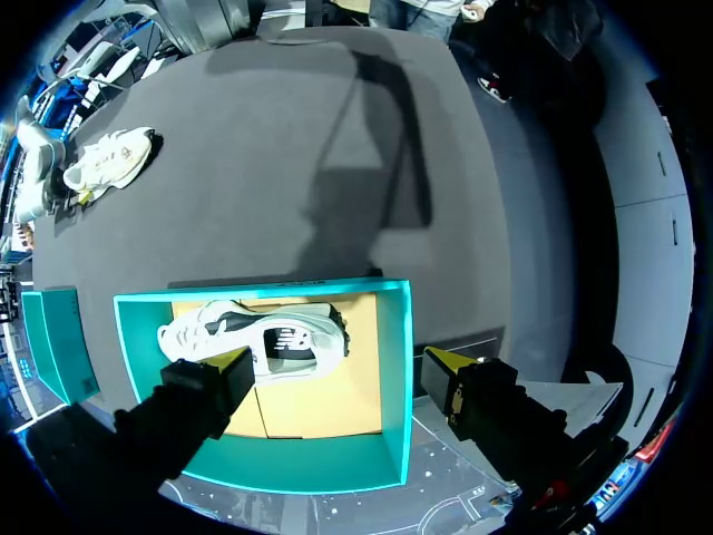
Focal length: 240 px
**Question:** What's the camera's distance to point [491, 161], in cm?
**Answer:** 38.7 centimetres

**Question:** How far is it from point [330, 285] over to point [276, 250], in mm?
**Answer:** 167 millimetres

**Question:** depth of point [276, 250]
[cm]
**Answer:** 34.7 centimetres

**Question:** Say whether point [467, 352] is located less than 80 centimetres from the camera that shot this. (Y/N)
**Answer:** Y

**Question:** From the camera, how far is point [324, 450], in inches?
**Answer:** 12.2 inches

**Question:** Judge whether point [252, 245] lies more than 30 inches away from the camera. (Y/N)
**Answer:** N

